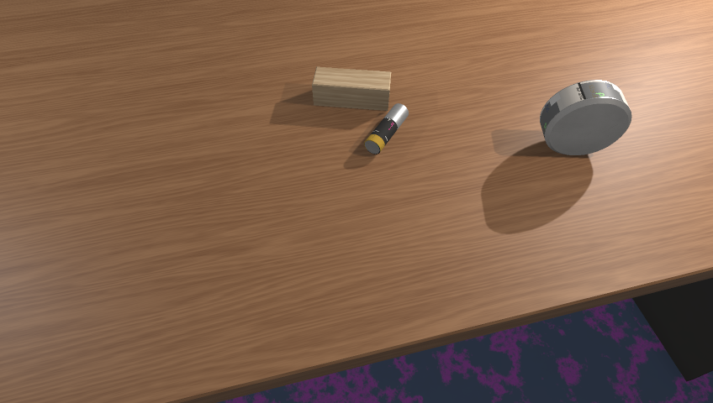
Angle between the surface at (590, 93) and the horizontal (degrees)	15
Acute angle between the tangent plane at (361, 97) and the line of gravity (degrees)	0
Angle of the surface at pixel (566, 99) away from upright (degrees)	44
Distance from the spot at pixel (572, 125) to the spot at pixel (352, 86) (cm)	24.5
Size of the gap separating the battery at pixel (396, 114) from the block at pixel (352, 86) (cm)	0.7
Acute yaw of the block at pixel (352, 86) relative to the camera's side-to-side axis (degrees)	6
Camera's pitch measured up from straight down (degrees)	36
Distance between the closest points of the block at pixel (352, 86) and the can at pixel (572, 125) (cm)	17.1
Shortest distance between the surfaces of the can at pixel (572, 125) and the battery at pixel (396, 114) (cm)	14.7
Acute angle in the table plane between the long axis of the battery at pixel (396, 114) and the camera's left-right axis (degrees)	59
